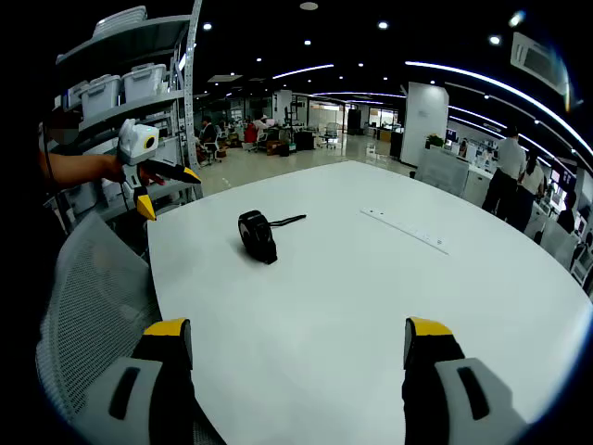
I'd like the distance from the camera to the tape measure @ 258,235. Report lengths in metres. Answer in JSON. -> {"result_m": 0.365}
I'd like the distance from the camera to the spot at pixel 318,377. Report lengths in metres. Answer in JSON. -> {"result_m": 0.197}
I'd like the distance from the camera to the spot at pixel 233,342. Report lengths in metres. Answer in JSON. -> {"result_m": 0.236}
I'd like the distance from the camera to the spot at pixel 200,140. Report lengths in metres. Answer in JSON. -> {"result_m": 3.959}
